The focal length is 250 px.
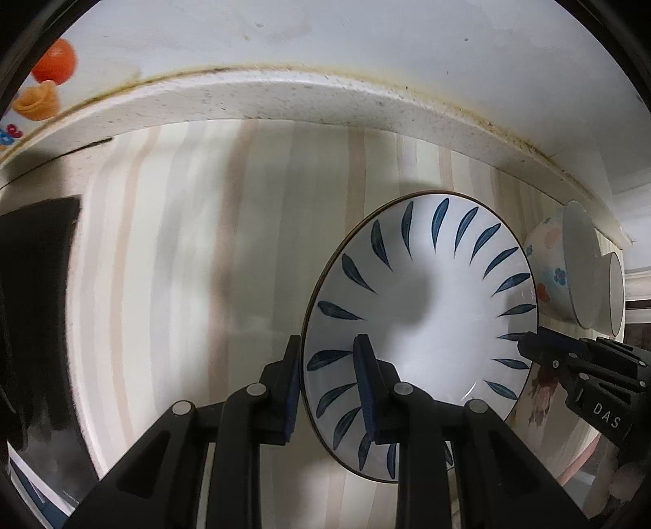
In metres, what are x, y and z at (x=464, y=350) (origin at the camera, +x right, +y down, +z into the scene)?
(0.098, 0.051, 0.151)

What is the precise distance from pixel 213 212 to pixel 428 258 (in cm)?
14.8

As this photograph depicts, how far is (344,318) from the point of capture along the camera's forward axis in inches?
5.13

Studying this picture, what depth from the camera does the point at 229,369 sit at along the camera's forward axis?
152 millimetres

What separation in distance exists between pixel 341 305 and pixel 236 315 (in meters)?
0.074

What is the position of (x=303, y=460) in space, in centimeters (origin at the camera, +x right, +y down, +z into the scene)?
(-1.6, 13.5, 14.9)

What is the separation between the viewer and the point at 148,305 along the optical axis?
0.485 ft

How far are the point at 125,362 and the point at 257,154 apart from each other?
0.634ft

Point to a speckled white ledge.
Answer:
[305,98]

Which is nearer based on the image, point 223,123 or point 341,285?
point 341,285

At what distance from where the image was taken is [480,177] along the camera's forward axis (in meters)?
0.203

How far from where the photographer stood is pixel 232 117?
0.169 m

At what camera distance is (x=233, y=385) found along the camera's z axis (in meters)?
0.150

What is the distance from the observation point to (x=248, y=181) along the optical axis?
0.168 m

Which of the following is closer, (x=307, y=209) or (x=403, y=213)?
(x=403, y=213)

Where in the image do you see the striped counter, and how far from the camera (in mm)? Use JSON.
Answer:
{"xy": [183, 285], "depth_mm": 154}

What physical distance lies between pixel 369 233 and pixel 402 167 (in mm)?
101

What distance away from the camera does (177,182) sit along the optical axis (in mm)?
157

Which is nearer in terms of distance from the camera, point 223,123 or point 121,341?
point 121,341
